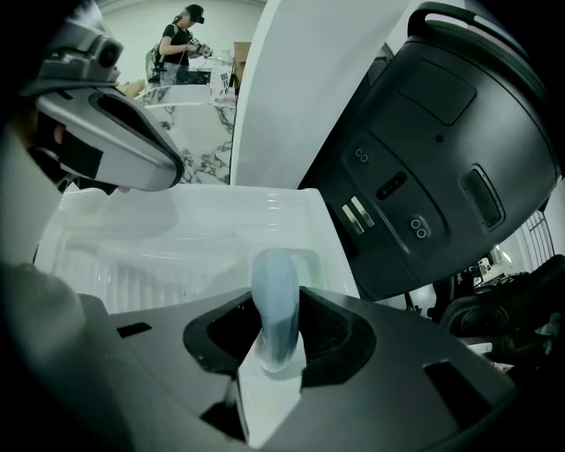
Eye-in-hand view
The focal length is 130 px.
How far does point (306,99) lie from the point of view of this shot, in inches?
9 in

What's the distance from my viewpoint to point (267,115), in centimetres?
25 cm

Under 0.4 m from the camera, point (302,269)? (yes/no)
Yes

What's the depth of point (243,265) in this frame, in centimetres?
14 cm

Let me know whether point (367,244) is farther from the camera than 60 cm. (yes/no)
No

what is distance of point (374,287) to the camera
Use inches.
14 in

